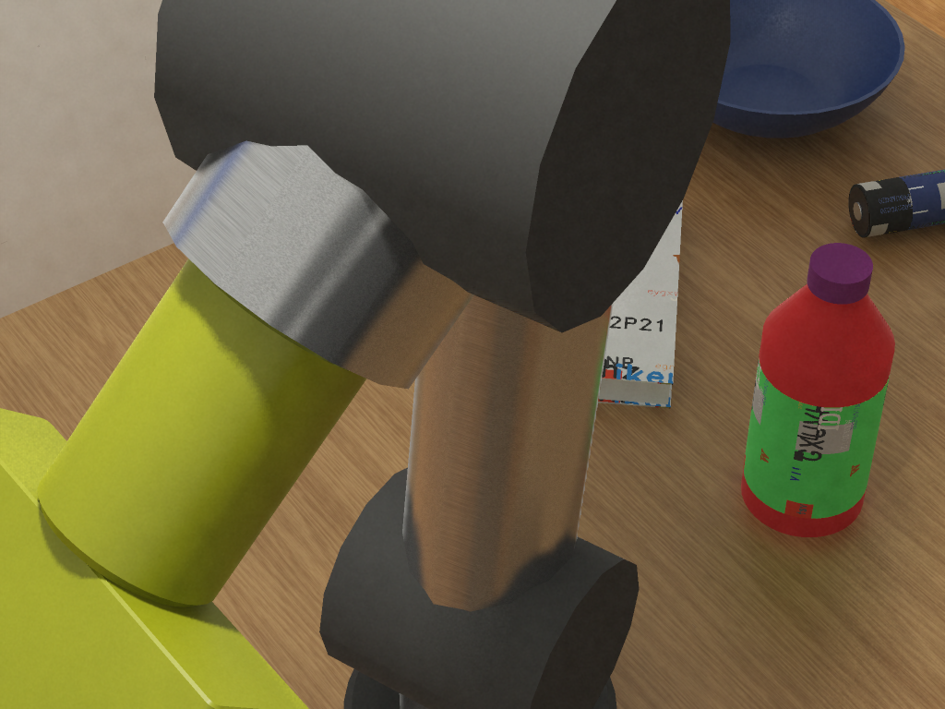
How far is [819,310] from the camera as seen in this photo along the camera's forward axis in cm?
95.1

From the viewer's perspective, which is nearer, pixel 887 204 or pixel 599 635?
pixel 599 635

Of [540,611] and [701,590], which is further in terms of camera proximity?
[701,590]

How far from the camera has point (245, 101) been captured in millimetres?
458

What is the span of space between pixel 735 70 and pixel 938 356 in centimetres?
28.9

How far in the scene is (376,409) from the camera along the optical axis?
3.613 feet

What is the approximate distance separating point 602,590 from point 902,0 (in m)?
2.412

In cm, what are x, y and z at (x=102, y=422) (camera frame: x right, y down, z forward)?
(-9.1, 1.7, 48.5)

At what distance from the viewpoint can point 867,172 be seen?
125.5 cm

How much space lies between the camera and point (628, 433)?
3.570 feet

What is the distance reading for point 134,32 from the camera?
1.336 metres

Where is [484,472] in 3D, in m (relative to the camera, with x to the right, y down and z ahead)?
(0.005, 0.046, 0.775)

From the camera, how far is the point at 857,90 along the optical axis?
1.293m

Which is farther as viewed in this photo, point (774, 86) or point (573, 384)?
point (774, 86)

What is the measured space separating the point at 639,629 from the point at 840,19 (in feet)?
1.707

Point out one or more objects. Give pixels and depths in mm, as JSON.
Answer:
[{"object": "bottle", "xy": [818, 399], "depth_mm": 964}, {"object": "bowl", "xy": [805, 65], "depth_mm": 1330}]

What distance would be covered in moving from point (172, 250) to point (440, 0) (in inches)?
30.95

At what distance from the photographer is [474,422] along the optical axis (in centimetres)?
76.4
